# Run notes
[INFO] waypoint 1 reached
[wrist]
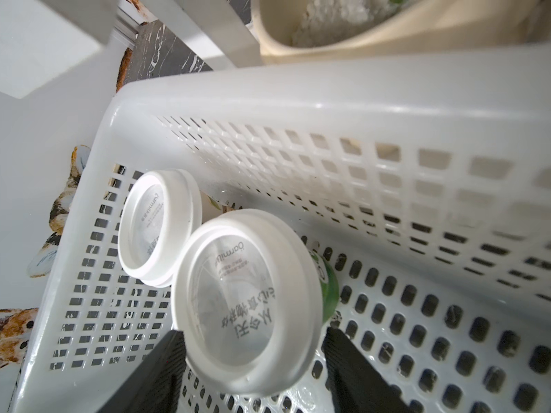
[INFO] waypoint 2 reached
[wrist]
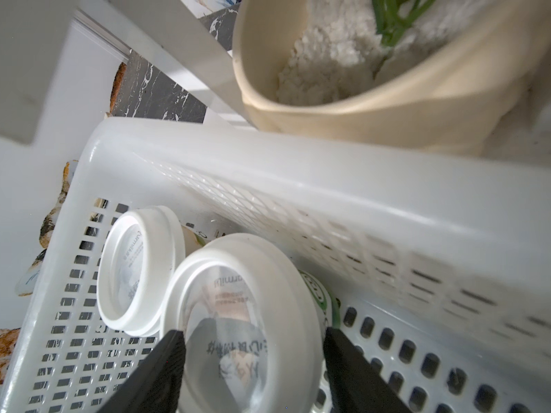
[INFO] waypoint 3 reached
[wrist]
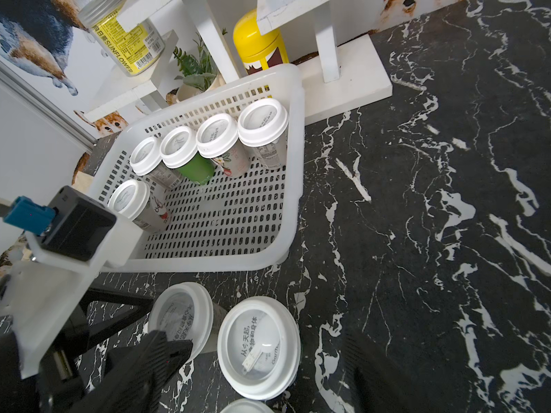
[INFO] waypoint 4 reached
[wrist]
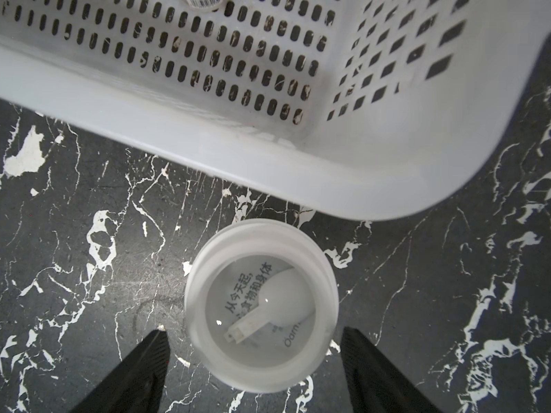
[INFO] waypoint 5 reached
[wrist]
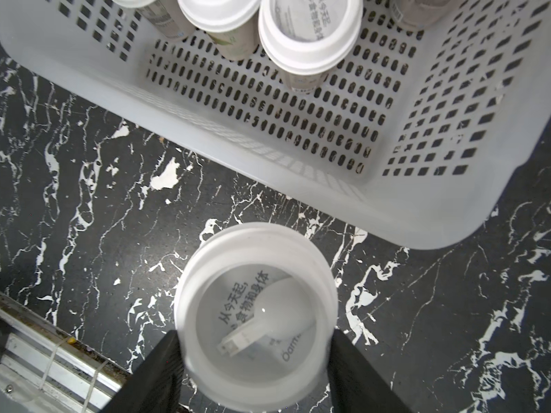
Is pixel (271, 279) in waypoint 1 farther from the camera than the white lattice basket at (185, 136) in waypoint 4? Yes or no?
Yes
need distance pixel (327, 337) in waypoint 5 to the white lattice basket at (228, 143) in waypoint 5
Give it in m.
0.112
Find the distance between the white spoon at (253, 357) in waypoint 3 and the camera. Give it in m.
0.191
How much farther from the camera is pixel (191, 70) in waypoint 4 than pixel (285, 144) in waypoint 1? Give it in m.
0.066
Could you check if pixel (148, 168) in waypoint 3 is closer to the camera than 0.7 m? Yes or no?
Yes
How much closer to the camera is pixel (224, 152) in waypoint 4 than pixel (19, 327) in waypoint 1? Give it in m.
0.398
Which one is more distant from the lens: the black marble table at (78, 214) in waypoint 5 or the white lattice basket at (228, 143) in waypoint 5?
black marble table
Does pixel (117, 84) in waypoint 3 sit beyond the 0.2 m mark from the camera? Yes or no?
Yes
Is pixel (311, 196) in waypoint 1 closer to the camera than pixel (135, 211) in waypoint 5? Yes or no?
Yes
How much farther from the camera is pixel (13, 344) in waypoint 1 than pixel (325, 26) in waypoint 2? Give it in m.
0.356
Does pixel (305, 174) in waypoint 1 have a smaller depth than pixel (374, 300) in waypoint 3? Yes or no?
Yes
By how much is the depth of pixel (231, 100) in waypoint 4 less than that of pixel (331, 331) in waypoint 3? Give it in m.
0.079
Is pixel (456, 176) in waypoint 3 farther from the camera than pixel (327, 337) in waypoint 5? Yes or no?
Yes
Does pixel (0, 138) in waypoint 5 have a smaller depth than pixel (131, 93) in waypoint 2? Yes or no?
Yes
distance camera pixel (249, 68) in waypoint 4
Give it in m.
0.161
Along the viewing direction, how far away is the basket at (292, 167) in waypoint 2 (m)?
0.057
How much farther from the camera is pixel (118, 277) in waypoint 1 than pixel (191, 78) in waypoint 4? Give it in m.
0.026
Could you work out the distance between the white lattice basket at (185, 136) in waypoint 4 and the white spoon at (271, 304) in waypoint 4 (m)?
0.079
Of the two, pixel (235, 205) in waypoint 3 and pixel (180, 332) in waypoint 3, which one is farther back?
pixel (235, 205) in waypoint 3
